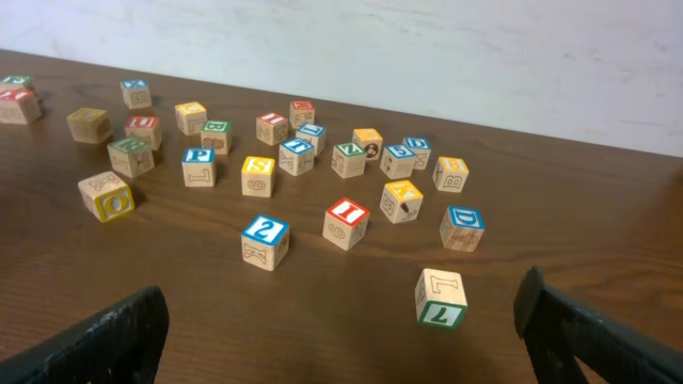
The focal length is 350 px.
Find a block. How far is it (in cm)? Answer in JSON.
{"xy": [267, 233], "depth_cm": 28.0}
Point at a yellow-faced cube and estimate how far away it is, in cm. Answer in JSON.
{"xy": [259, 165], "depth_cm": 35.4}
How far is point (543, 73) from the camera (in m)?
0.543
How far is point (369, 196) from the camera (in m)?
0.389
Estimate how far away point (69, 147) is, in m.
0.392
